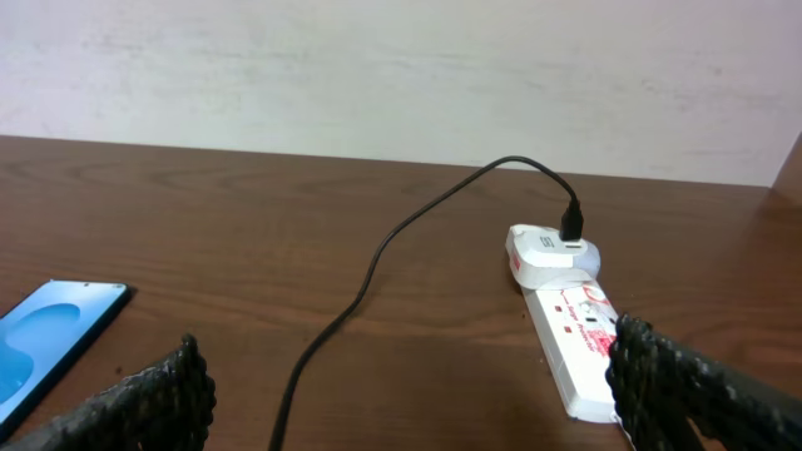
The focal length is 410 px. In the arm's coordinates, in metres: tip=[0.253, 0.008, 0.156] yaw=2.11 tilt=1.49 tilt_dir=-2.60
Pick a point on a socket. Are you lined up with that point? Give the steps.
Socket: at (570, 338)
Going straight down, the gripper lands: below the image
Offset right in the image ≈ 0.134 m
Offset up in the image ≈ 0.153 m
Image right, in the arm's axes = (cos(yaw), sin(yaw)) = (cos(2.11), sin(2.11)) = (-0.513, 0.858)
Image up, in the arm's axes = (-sin(yaw), cos(yaw)) = (-0.858, -0.513)
Move = offset right × image right + offset up × image up = 0.134 × (-0.513, 0.858) + 0.153 × (-0.858, -0.513) = (-0.200, 0.036) m
Target = tip + move = (0.253, 0.008) + (-0.200, 0.036) = (0.053, 0.044) m
Length of the move = √((-0.200)² + 0.036²) = 0.203 m
Lined up (within 0.02 m)? 0.203 ≥ 0.02, so no
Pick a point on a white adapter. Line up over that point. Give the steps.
White adapter: at (552, 252)
Going straight down, the gripper lands: below the image
Offset right in the image ≈ 0.130 m
Offset up in the image ≈ 0.212 m
Image right, in the arm's axes = (cos(yaw), sin(yaw)) = (cos(2.11), sin(2.11)) = (-0.513, 0.858)
Image up, in the arm's axes = (-sin(yaw), cos(yaw)) = (-0.858, -0.513)
Move = offset right × image right + offset up × image up = 0.130 × (-0.513, 0.858) + 0.212 × (-0.858, -0.513) = (-0.249, 0.003) m
Target = tip + move = (0.253, 0.008) + (-0.249, 0.003) = (0.004, 0.011) m
Length of the move = √((-0.249)² + 0.003²) = 0.249 m
Lined up already (within 0.02 m)? 0.249 ≥ 0.02, so no
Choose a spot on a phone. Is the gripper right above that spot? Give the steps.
Phone: at (50, 331)
Going straight down, the gripper lands: below the image
Offset right in the image ≈ -0.250 m
Offset up in the image ≈ 0.154 m
Image right, in the arm's axes = (cos(yaw), sin(yaw)) = (cos(2.11), sin(2.11)) = (-0.513, 0.858)
Image up, in the arm's axes = (-sin(yaw), cos(yaw)) = (-0.858, -0.513)
Move = offset right × image right + offset up × image up = -0.250 × (-0.513, 0.858) + 0.154 × (-0.858, -0.513) = (-0.004, -0.294) m
Target = tip + move = (0.253, 0.008) + (-0.004, -0.294) = (0.249, -0.286) m
Length of the move = √((-0.004)² + (-0.294)²) = 0.294 m
Lined up (within 0.02 m)? 0.294 ≥ 0.02, so no
